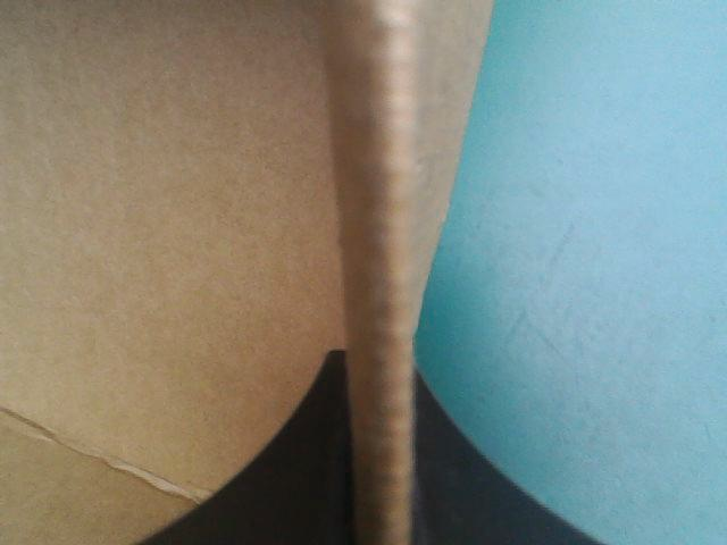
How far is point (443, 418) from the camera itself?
0.295 ft

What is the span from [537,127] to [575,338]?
4.59 inches

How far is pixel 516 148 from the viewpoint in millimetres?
312

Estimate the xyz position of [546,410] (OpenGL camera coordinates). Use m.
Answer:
(0.091, -0.081, -0.279)

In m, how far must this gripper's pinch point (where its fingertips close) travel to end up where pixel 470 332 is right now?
0.18

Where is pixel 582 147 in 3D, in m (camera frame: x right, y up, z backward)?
(0.119, 0.054, -0.305)

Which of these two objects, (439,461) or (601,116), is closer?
(439,461)

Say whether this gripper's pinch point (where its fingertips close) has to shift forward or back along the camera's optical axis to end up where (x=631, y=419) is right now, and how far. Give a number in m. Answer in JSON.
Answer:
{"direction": "forward", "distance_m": 0.148}

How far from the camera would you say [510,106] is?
319 millimetres

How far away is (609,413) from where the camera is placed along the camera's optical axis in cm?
27.3

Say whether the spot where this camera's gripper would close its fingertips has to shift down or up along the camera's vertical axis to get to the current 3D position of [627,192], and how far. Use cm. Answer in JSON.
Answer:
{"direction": "up", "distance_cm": 6.0}

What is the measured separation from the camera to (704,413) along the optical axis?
264mm

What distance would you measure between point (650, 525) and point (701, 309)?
4.08 inches

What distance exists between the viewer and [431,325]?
0.984 ft

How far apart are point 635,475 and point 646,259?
0.10 metres

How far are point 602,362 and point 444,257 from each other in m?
0.09

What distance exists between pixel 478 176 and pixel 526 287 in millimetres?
67

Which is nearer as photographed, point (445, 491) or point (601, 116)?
point (445, 491)

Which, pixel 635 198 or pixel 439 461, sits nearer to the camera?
pixel 439 461

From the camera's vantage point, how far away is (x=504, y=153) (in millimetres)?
313

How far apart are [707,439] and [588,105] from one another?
0.582 feet

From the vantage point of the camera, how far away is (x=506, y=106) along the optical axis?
31.9cm

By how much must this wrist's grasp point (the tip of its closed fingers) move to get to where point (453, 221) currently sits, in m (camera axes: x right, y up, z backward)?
(0.049, 0.046, -0.188)

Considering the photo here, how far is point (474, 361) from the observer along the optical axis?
11.48 inches

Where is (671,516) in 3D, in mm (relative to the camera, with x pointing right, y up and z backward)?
(142, -123, -258)
